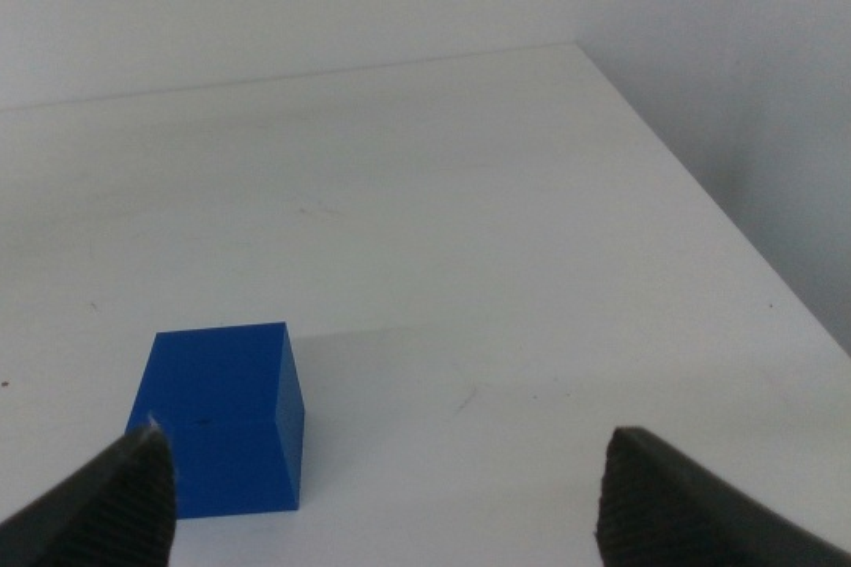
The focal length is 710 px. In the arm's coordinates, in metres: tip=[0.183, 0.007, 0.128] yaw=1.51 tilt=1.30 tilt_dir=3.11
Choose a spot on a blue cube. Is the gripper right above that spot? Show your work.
Blue cube: pixel (221, 418)
Going straight down, the gripper lands: below the image
Gap right in the image ~ -0.058 m
Gap up in the image ~ 0.092 m
Image right, in the arm's axes = (cos(yaw), sin(yaw)) = (cos(1.51), sin(1.51)) = (0.061, 0.998)
Image up, in the arm's axes = (-sin(yaw), cos(yaw)) = (-0.998, 0.061)
Move = gap right * image right + gap up * image up = -0.058 * (0.061, 0.998) + 0.092 * (-0.998, 0.061) = (-0.095, -0.052) m
Goal = tip + move = (0.183, 0.007) + (-0.095, -0.052) = (0.088, -0.045) m
Distance to move = sqrt((-0.095)**2 + (-0.052)**2) = 0.108 m
Lined up (within 0.02 m)? 0.108 >= 0.02, so no
